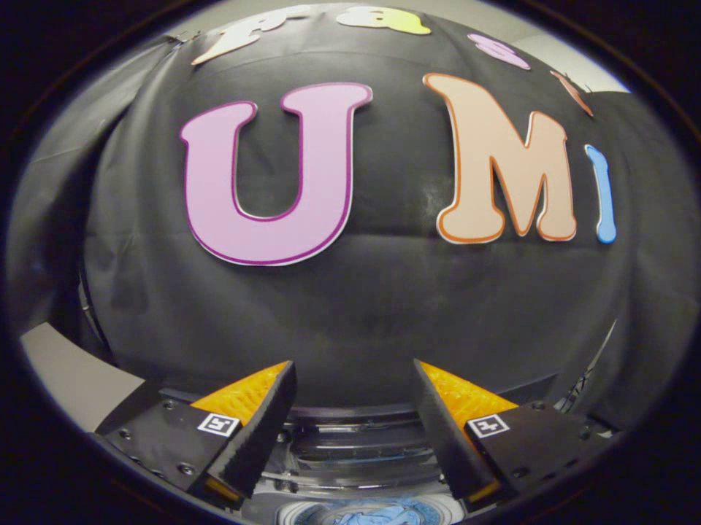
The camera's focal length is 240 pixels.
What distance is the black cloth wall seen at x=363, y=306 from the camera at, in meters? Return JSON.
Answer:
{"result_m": 0.301}
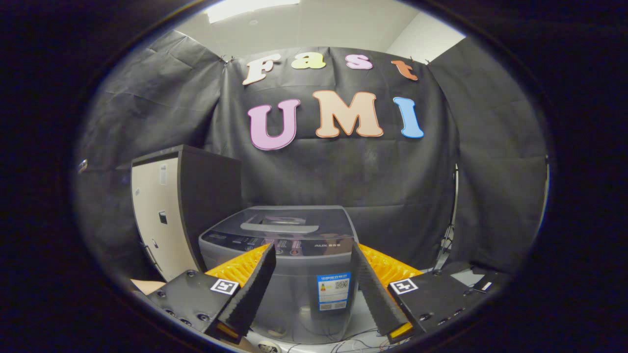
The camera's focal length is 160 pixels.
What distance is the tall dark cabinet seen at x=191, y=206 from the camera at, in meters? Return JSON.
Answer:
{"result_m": 0.292}
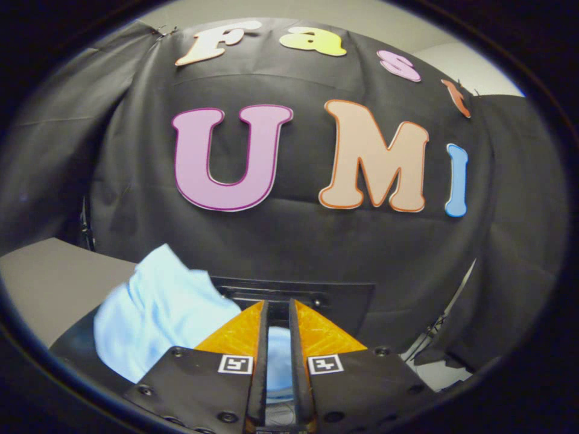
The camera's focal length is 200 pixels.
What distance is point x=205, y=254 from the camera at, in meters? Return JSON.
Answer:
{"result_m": 0.440}
